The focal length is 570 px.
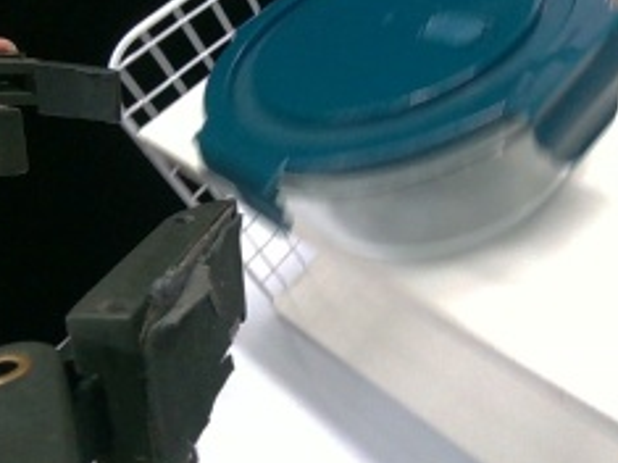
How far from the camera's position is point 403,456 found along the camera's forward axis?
1.233ft

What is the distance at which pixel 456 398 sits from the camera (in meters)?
0.370

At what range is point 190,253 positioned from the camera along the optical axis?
8.4cm

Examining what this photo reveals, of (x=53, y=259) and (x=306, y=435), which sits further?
(x=53, y=259)

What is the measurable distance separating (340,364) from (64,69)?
0.910 feet

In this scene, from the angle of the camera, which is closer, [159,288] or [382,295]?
[159,288]

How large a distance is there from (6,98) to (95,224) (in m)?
0.500

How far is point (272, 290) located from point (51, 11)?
0.437m

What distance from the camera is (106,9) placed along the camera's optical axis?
28.36 inches

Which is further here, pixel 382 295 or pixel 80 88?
pixel 382 295

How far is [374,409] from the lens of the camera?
0.407 metres

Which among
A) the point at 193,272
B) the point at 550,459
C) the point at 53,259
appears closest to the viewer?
the point at 193,272

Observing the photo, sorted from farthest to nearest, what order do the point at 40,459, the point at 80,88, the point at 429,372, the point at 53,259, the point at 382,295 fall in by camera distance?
the point at 53,259 → the point at 382,295 → the point at 429,372 → the point at 80,88 → the point at 40,459

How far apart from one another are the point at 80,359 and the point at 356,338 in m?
0.376

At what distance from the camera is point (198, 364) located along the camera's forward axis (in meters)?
0.084

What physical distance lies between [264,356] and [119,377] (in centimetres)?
41.7

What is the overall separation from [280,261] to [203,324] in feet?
1.486

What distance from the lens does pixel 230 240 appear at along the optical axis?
0.095 metres

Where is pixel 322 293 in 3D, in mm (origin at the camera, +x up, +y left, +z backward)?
(-51, -13, -479)

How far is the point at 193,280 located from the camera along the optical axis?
8.4 cm

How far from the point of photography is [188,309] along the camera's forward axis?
0.081 m

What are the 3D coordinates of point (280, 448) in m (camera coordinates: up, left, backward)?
(-0.154, 0.018, -0.421)

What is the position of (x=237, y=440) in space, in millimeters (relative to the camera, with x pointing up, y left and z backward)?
(-153, 50, -441)
